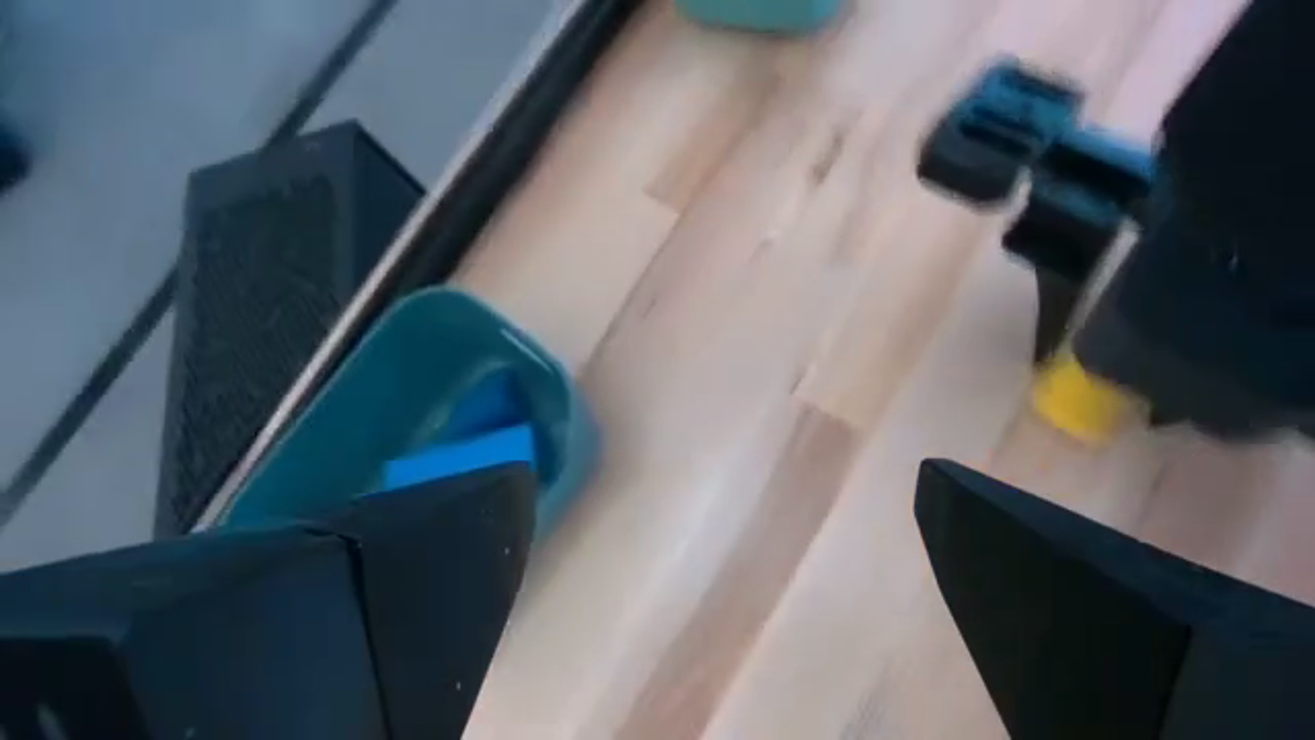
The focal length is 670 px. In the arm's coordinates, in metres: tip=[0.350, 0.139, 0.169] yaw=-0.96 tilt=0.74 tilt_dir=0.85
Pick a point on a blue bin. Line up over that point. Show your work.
Blue bin: at (411, 430)
Going straight down, the gripper lands at: (784, 576)
Offset right in the image ≈ -0.172 m
Offset up in the image ≈ 0.072 m
Image right, in the arm's axes = (cos(yaw), sin(yaw)) = (cos(-0.96), sin(-0.96)) = (0.574, -0.819)
Image up, in the arm's axes = (-sin(yaw), cos(yaw)) = (0.819, 0.574)
Move = offset right × image right + offset up × image up = -0.172 × (0.574, -0.819) + 0.072 × (0.819, 0.574) = (-0.040, 0.182) m
Target = tip + move = (0.350, 0.139) + (-0.040, 0.182) = (0.310, 0.321) m
Distance to move = √((-0.040)² + 0.182²) = 0.186 m
Lined up before moving (within 0.02 m)? 0.186 ≥ 0.02, so no
